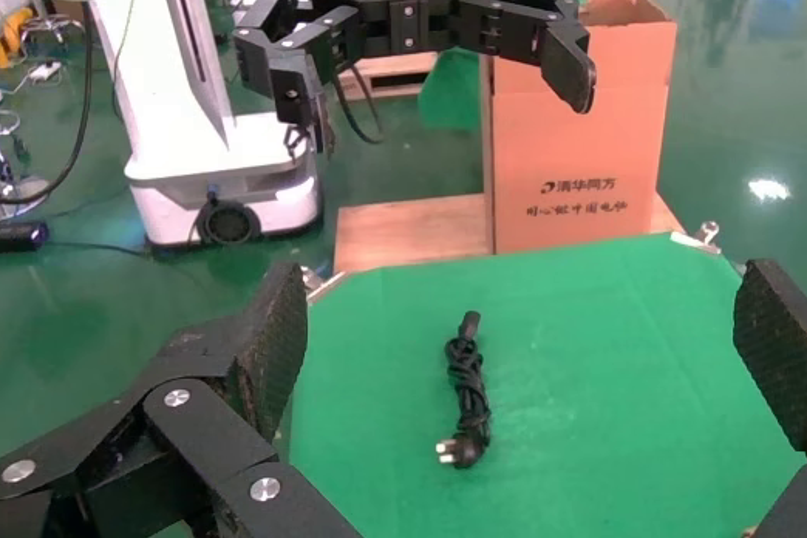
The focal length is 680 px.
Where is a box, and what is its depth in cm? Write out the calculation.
Pixel: (571, 163)
Endpoints: (490, 122), (664, 119)
Size in the image = √((664 - 490)² + (122 - 119)²) = 174 px
Real size ≈ 22.0 cm
Depth = focal length · real size / size in the image = 680 · 22.0 / 174 = 86.0 cm
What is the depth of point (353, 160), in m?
1.33
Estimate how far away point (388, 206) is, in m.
1.12
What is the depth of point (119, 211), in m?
1.21
